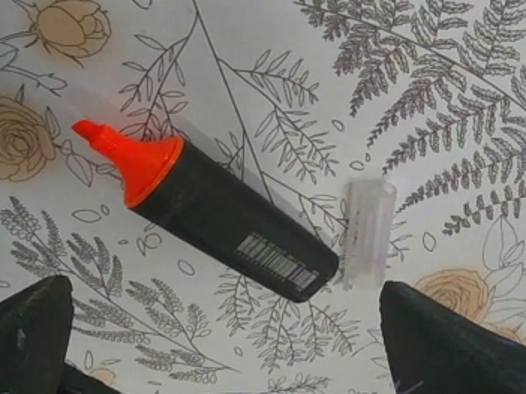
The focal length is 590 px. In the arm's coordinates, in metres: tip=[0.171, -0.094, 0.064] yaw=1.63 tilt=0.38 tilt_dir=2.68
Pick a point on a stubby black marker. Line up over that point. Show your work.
Stubby black marker: pixel (176, 186)
Where the gripper would land: (203, 220)
Gap right in the image ~ -0.007 m
Gap up in the image ~ 0.012 m
Image right, in the arm's axes = (cos(yaw), sin(yaw)) = (cos(1.63), sin(1.63)) = (-0.059, 0.998)
Image up, in the arm's axes = (-sin(yaw), cos(yaw)) = (-0.998, -0.059)
Move = gap right * image right + gap up * image up = -0.007 * (-0.059, 0.998) + 0.012 * (-0.998, -0.059) = (-0.012, -0.008) m
Goal = tip + move = (0.171, -0.094) + (-0.012, -0.008) = (0.159, -0.102) m
Length of the move = sqrt((-0.012)**2 + (-0.008)**2) = 0.014 m
Lined up to begin with (within 0.02 m)? 0.014 < 0.02, so yes
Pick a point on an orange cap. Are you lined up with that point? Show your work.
Orange cap: pixel (143, 162)
Where the gripper would land: (203, 220)
Gap right in the image ~ -0.016 m
Gap up in the image ~ 0.019 m
Image right, in the arm's axes = (cos(yaw), sin(yaw)) = (cos(1.63), sin(1.63)) = (-0.059, 0.998)
Image up, in the arm's axes = (-sin(yaw), cos(yaw)) = (-0.998, -0.059)
Move = gap right * image right + gap up * image up = -0.016 * (-0.059, 0.998) + 0.019 * (-0.998, -0.059) = (-0.018, -0.017) m
Goal = tip + move = (0.171, -0.094) + (-0.018, -0.017) = (0.153, -0.111) m
Length of the move = sqrt((-0.018)**2 + (-0.017)**2) = 0.025 m
Lined up (within 0.02 m)? 0.025 >= 0.02, so no
